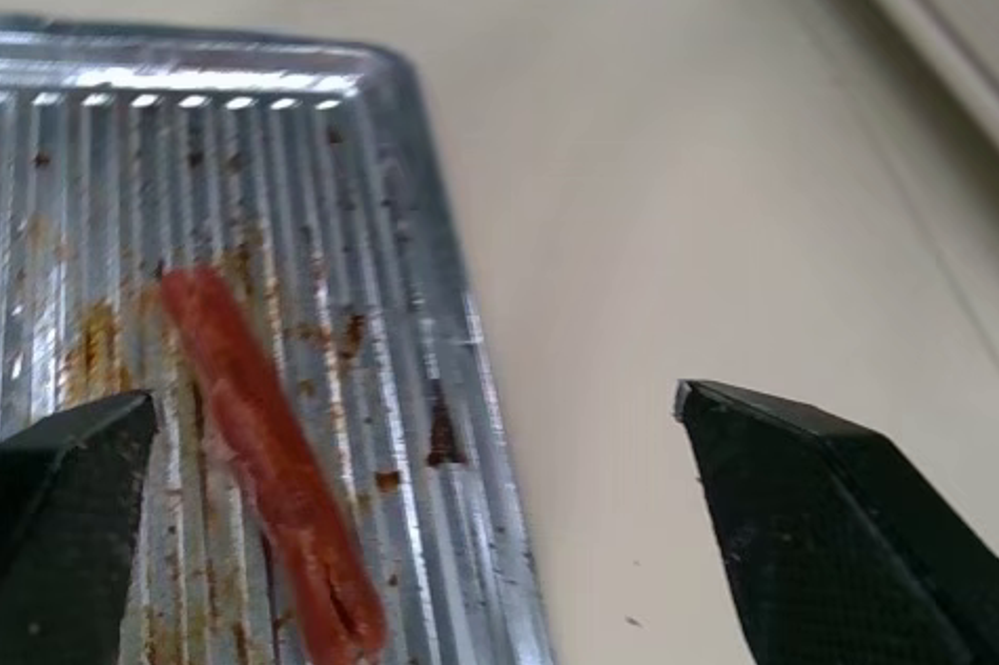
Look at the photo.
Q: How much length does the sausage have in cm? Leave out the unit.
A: 9.6
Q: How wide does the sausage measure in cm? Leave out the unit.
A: 1.7
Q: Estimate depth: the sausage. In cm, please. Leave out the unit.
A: 17.7
